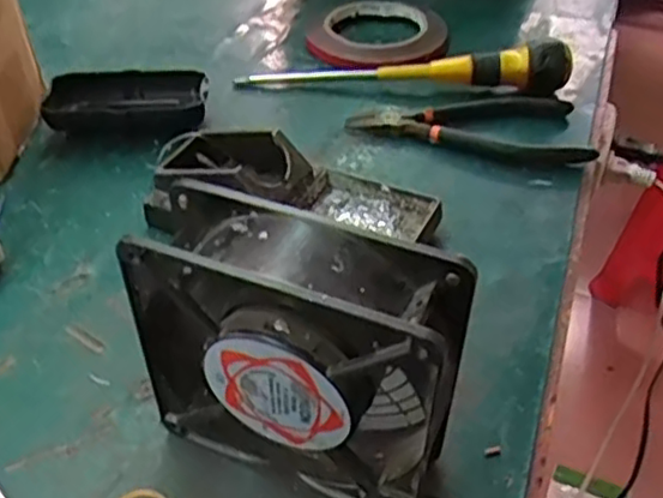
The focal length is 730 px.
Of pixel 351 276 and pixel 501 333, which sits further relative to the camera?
pixel 501 333

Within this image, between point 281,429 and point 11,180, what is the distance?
0.290 meters

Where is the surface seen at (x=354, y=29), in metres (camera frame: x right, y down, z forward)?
(0.019, -0.188, 0.631)

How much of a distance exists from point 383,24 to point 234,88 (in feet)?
0.521

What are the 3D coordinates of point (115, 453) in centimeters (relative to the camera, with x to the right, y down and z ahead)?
(-9.7, 9.2, 32.3)

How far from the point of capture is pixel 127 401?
1.128 feet

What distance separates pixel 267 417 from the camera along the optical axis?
28.5 centimetres

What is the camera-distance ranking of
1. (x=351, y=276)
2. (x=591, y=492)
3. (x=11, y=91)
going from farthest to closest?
(x=591, y=492), (x=11, y=91), (x=351, y=276)

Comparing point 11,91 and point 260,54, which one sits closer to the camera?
point 11,91

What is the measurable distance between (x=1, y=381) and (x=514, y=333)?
258 millimetres

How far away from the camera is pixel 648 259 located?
3.926 ft

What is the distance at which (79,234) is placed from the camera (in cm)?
43.3

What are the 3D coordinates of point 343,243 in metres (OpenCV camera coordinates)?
(0.004, -0.002, 0.252)

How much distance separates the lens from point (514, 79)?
52.9 cm

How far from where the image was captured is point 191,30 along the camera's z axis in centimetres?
63.5

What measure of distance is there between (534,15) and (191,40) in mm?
310

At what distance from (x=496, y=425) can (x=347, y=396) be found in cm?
11.1

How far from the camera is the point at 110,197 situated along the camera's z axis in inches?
18.02

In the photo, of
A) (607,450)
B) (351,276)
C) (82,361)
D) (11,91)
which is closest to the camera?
(351,276)

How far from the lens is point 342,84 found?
0.550 metres

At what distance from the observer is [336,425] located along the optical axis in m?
0.269

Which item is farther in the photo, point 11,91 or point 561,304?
point 11,91

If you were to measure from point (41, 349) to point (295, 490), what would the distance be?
0.504ft
